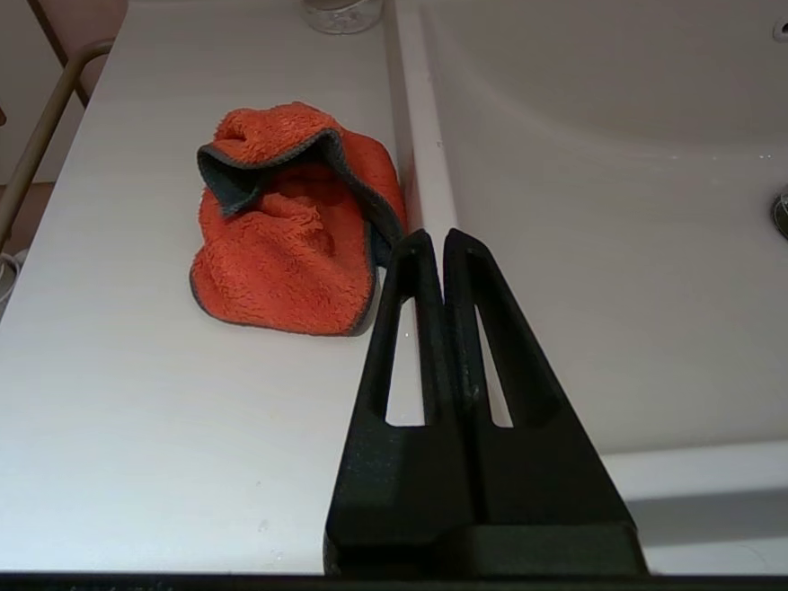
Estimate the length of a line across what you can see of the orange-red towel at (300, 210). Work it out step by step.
Physical size: about 11.1 cm
Edges: (293, 332), (307, 105)
Size in the image = sqrt((307 - 293)^2 + (332 - 105)^2) = 227 px
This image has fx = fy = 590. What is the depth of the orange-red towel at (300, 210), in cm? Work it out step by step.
Distance from the camera = focal length * physical size / size in the image = 590 * 11.1 / 227 = 28.9 cm
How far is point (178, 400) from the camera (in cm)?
27.2
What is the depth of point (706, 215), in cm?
41.8
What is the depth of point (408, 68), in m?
0.343
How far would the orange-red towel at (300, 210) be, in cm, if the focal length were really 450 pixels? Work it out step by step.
Distance from the camera = focal length * physical size / size in the image = 450 * 11.1 / 227 = 22.0 cm
